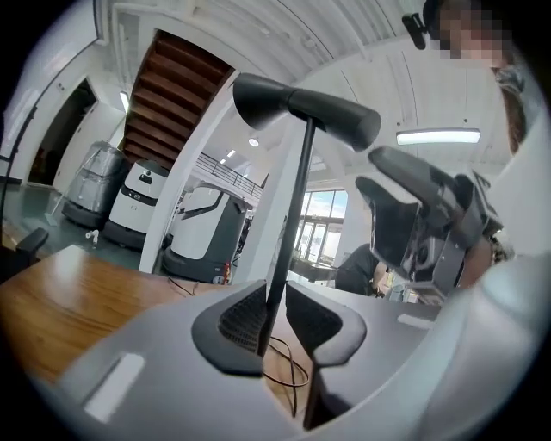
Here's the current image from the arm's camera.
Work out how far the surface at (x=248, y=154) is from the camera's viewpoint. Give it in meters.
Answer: Roughly 6.43 metres from the viewpoint.
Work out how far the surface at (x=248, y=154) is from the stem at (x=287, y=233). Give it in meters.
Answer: approx 7.33 metres
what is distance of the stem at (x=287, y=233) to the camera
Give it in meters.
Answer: Looks like 0.11 metres.
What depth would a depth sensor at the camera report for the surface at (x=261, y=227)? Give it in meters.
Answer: It's about 1.17 metres away.
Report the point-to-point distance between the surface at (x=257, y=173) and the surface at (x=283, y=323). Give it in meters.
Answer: Roughly 7.73 metres.
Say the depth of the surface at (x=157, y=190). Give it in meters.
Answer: Estimated at 1.26 metres.
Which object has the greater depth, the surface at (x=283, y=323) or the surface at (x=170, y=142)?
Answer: The surface at (x=170, y=142) is the more distant one.
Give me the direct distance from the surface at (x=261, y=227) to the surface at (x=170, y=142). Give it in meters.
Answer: Roughly 2.24 metres in a straight line.
